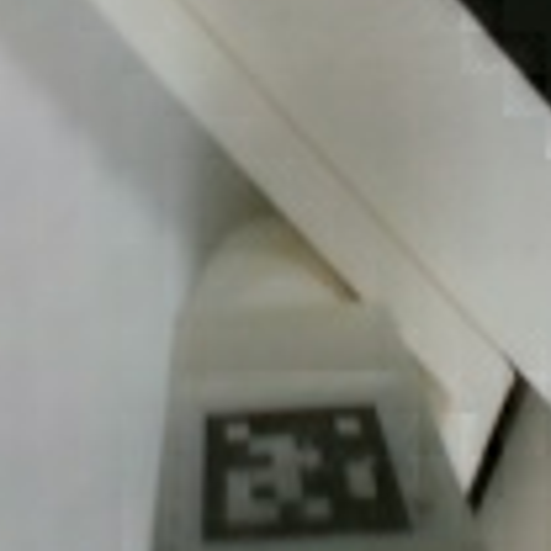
In this image, the depth of point (320, 278) is roughly 13 cm.
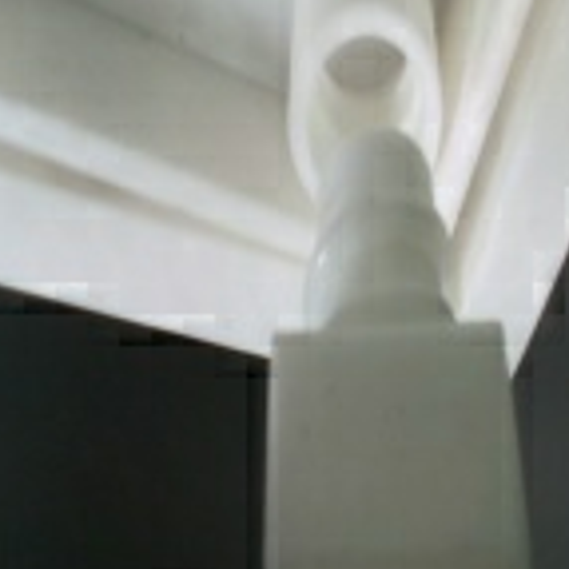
In this image, the depth of point (200, 109) is roughly 15 cm.
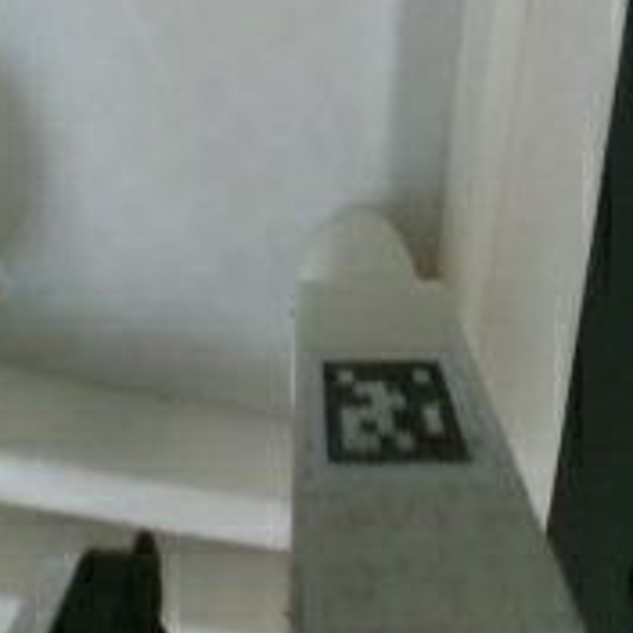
In this image, the depth of point (429, 156) is roughly 14 cm.
